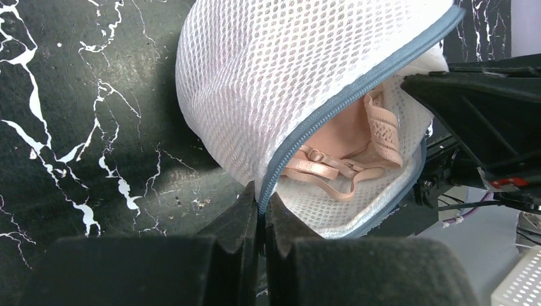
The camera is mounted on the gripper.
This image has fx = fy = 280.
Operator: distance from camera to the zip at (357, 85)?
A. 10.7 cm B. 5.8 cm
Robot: A.
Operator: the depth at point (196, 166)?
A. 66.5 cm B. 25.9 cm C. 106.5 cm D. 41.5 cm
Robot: B.
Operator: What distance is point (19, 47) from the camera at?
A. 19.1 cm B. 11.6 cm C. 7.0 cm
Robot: A.
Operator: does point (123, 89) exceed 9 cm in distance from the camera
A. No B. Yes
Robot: B.
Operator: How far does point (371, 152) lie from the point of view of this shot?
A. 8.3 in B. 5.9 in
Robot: A.
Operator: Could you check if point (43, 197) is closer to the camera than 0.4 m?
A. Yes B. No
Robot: A.
